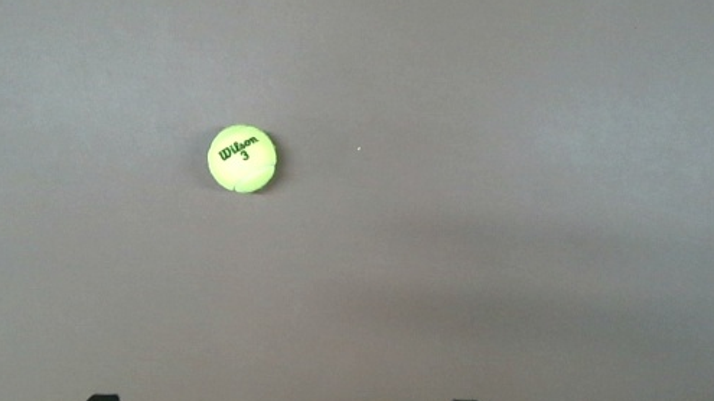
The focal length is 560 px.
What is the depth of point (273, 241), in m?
0.620
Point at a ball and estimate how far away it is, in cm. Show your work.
Position in the image: (240, 159)
Endpoints: (206, 158), (277, 158)
Span in pixels = 277 − 206 = 71 px
Physical span ≈ 7.0 cm
Depth = focal length × physical span ÷ span in pixels = 560 × 7.0 ÷ 71 = 55.2 cm
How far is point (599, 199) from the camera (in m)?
0.618
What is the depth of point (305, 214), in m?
0.617
